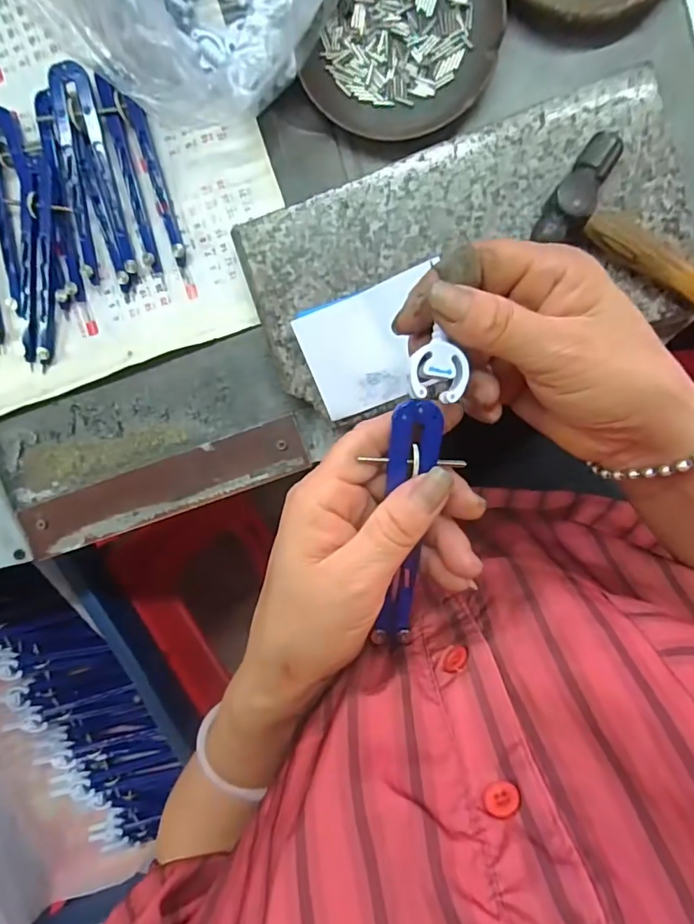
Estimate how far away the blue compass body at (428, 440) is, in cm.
23.4
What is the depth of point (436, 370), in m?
0.207
